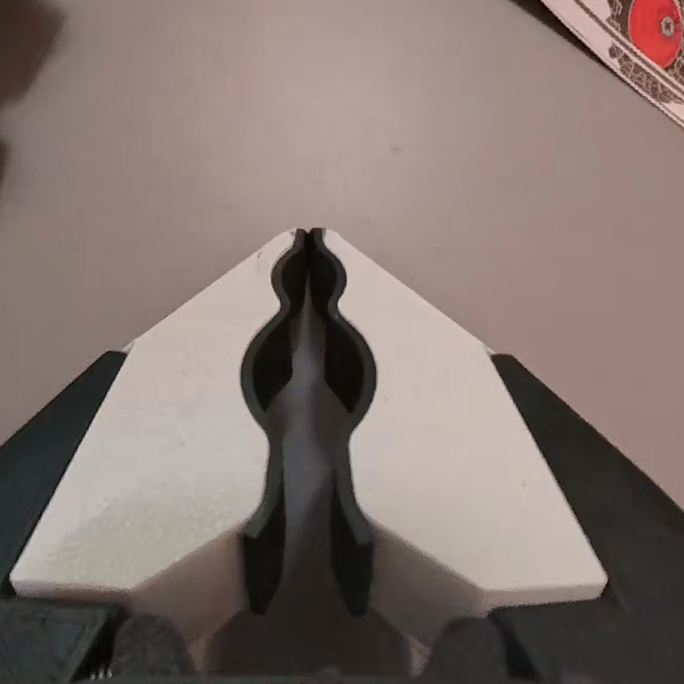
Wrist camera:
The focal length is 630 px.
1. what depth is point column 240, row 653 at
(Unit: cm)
In camera coordinates, point column 240, row 653 has a depth of 15.2 cm.
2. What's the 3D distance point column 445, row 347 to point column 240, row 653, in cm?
The straight-line distance between point column 445, row 347 and point column 240, row 653 is 9.8 cm.
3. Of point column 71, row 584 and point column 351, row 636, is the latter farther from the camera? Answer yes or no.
Yes.
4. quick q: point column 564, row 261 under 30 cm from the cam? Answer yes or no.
Yes.
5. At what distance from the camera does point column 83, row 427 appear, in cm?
From the lens, point column 83, row 427 is about 8.1 cm away.
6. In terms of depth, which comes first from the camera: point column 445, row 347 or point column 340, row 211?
Depth-wise, of point column 445, row 347 and point column 340, row 211, the nearer is point column 445, row 347.
